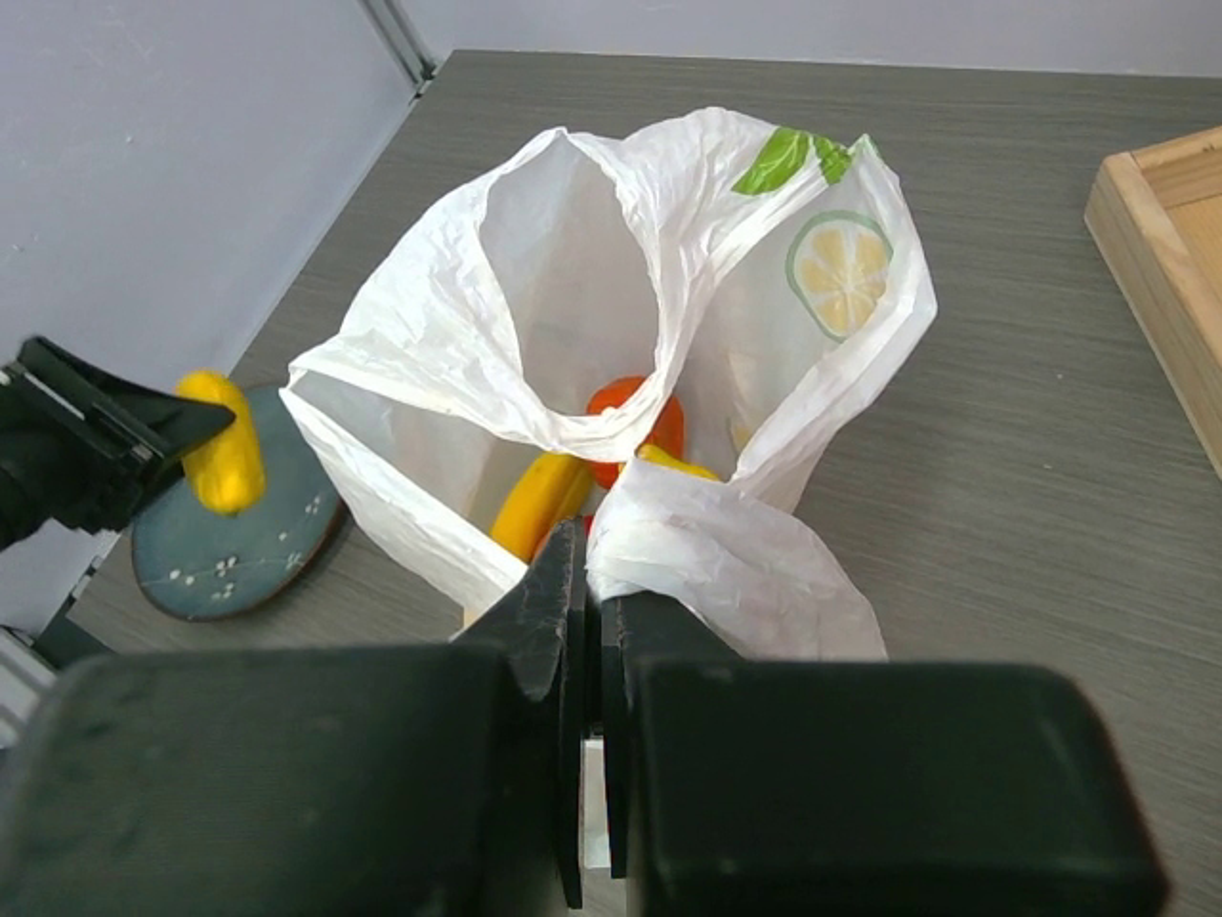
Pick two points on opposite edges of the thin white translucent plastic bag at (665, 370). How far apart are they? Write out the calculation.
True size ~ 19.7 cm
Endpoints: (341, 326), (872, 399)
Apparent size = sqrt((872 - 341)**2 + (399 - 326)**2) = 536 px
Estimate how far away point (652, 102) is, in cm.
69.3
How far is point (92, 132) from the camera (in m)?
0.624
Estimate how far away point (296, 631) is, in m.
0.558
